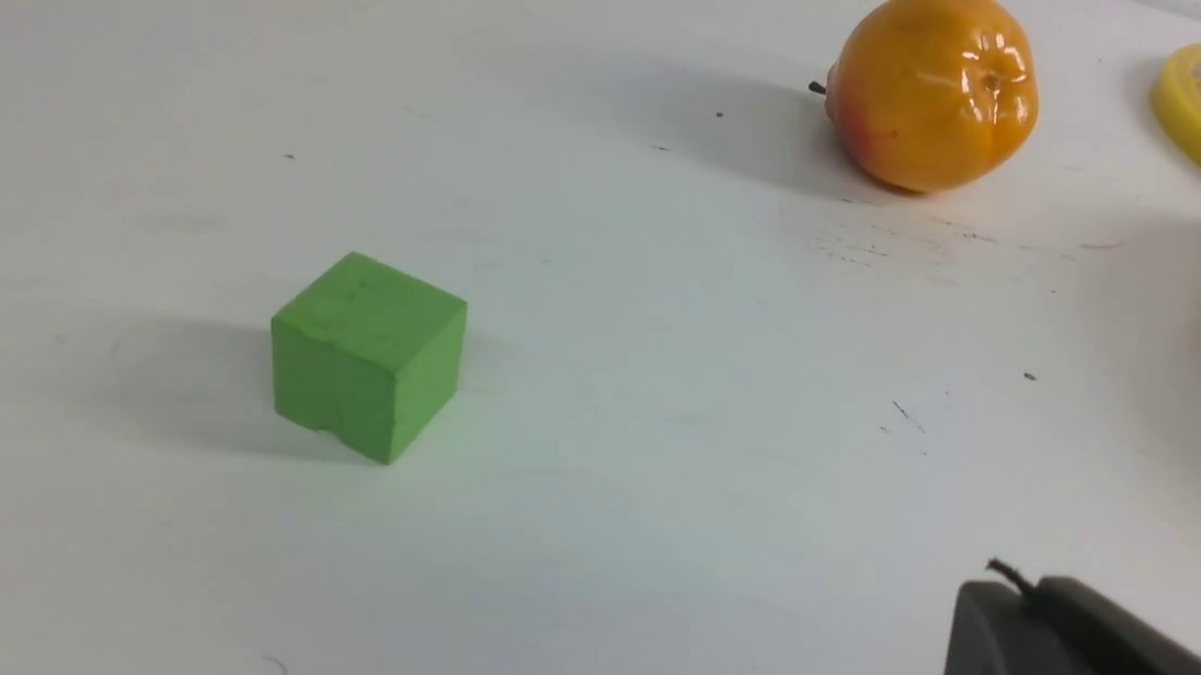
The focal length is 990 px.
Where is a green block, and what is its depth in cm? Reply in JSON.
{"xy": [368, 330], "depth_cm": 24.1}
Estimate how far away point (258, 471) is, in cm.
24.5
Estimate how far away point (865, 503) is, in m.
0.283
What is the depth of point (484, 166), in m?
0.363
